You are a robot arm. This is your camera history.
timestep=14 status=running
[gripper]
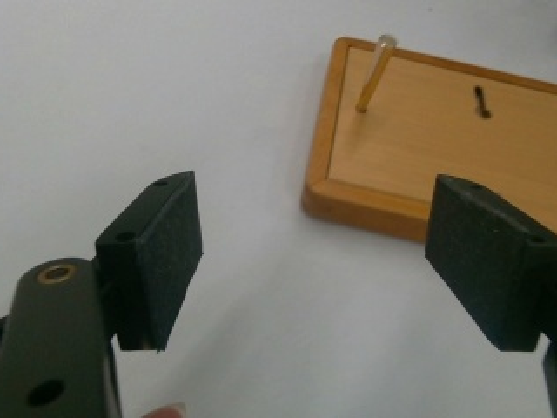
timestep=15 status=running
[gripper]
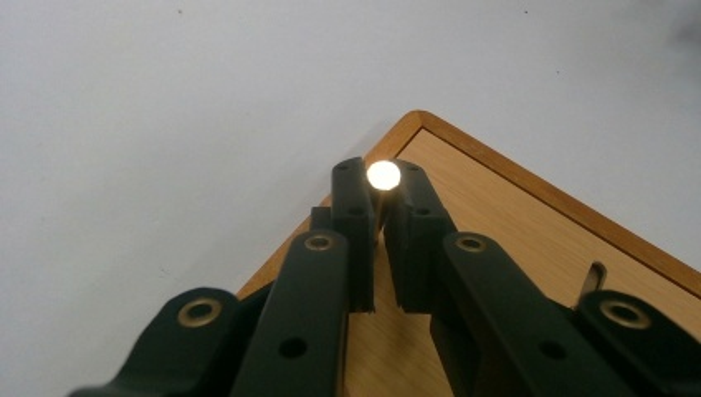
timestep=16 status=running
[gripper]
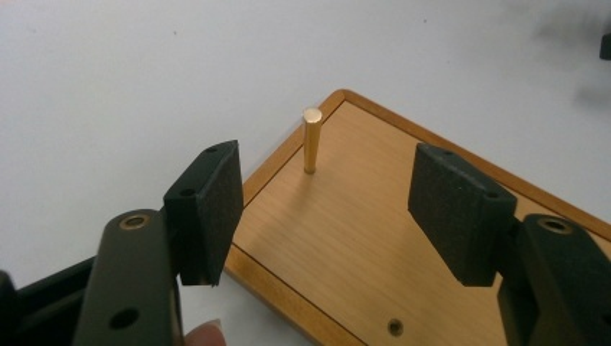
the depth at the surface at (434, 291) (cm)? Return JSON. {"result_cm": 14.4}
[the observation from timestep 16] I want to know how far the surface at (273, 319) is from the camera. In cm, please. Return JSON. {"result_cm": 13.5}
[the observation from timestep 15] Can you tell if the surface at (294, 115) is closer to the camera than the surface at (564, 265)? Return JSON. {"result": false}
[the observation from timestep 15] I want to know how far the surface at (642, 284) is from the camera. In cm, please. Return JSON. {"result_cm": 13.3}
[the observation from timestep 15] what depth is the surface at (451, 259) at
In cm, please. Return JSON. {"result_cm": 7.0}
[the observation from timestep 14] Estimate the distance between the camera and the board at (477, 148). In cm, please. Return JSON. {"result_cm": 18.2}
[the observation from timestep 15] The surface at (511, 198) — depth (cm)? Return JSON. {"result_cm": 14.8}
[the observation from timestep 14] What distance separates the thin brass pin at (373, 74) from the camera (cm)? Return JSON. {"result_cm": 18.0}
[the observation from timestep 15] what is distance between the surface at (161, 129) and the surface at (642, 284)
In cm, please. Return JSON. {"result_cm": 20.2}
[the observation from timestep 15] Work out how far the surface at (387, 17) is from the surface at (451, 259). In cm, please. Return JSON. {"result_cm": 18.3}
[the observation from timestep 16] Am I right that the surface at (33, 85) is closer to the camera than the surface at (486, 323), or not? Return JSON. {"result": false}
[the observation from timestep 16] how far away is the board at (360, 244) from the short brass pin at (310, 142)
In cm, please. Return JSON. {"result_cm": 5.6}
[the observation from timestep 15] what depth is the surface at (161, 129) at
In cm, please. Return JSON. {"result_cm": 15.4}
